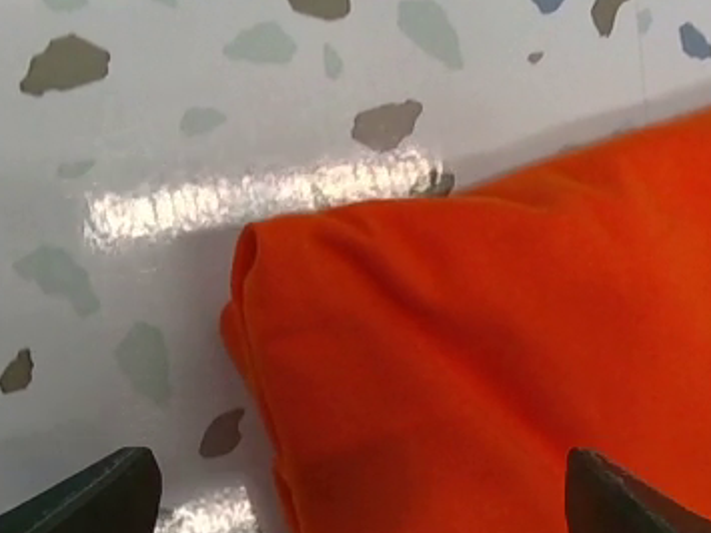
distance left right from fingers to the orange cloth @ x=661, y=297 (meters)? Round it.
0.08 m to the right.
